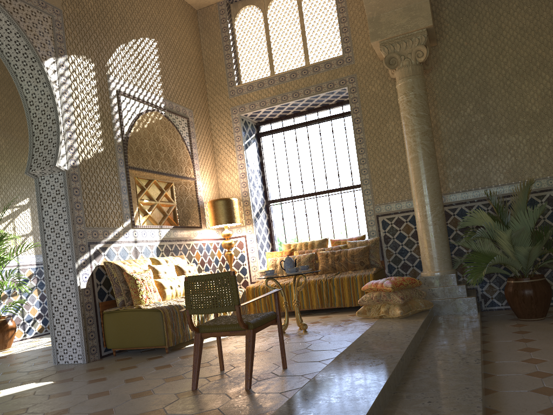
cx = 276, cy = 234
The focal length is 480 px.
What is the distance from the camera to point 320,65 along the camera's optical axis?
443 inches

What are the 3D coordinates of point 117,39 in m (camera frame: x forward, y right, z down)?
(9.40, -3.13, -3.83)

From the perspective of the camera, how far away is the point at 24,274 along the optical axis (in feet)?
41.2

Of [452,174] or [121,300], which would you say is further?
[452,174]

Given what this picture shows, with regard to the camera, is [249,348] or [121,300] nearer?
[249,348]

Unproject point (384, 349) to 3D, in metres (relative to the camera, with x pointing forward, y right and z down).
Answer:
(5.86, 1.33, 1.42)

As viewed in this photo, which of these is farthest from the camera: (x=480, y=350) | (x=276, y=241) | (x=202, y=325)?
(x=276, y=241)

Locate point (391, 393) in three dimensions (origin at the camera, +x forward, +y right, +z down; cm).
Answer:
(464, 112, 155)

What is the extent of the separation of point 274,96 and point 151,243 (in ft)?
15.9

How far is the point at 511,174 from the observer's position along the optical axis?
31.9 ft

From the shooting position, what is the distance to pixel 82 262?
25.6ft

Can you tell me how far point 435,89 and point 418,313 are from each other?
4949mm

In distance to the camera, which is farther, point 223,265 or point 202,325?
point 223,265

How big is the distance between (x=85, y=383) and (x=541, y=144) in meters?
9.20

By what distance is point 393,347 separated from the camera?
5.91m

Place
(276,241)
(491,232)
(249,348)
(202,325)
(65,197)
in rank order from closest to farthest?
(249,348) < (202,325) < (65,197) < (491,232) < (276,241)

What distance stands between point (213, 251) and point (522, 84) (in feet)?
25.0

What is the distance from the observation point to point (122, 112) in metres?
9.25

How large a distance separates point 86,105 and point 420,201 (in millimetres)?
6503

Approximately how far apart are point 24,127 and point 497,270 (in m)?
12.4

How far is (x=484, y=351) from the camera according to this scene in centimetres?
662

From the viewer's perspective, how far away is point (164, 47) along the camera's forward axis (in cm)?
1091

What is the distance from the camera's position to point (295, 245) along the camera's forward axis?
37.0 ft
